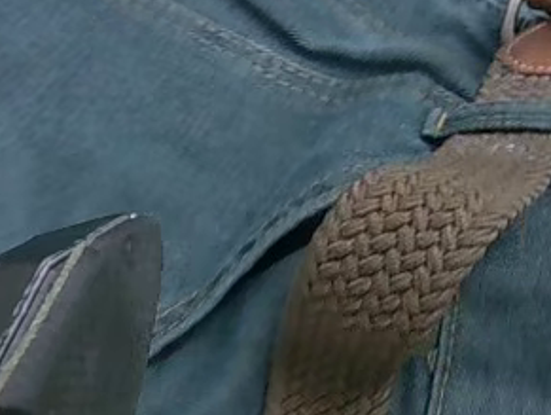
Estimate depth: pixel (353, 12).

Approximately 0.248 meters

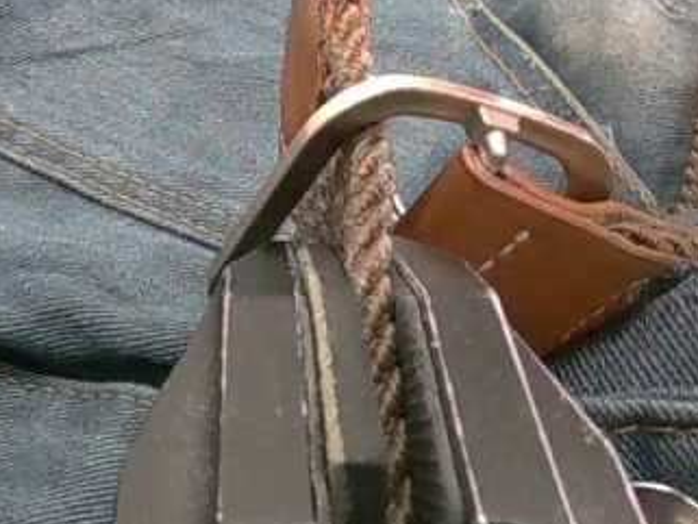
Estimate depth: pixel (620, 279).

Approximately 0.093 meters

